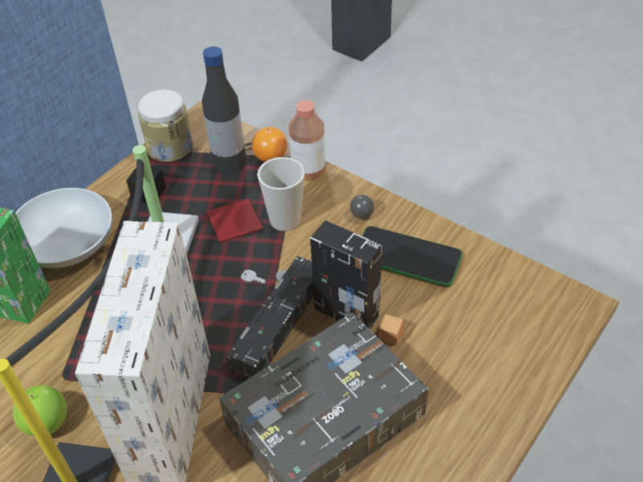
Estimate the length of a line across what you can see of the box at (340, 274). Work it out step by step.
Physical size ≈ 9.9 cm
Opposite edges: (312, 273), (380, 276)
Size in pixels = √((380 − 312)² + (276 − 273)²) = 68 px
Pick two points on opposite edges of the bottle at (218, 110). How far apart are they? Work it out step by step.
Physical size ≈ 5.9 cm
Opposite edges: (203, 113), (239, 107)
Size in pixels = √((239 − 203)² + (113 − 107)²) = 36 px
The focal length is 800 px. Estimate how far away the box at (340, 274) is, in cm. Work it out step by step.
Distance from the camera = focal length × physical size / size in pixels = 800 × 9.9 / 68 = 116.5 cm
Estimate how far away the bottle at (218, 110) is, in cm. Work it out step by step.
Distance from the camera = focal length × physical size / size in pixels = 800 × 5.9 / 36 = 131.1 cm
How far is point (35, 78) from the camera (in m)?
1.504
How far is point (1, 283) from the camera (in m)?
1.125
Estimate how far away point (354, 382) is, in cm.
103.0
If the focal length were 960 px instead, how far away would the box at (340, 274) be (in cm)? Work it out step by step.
Distance from the camera = focal length × physical size / size in pixels = 960 × 9.9 / 68 = 139.8 cm
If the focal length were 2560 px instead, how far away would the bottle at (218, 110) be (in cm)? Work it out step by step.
Distance from the camera = focal length × physical size / size in pixels = 2560 × 5.9 / 36 = 419.6 cm
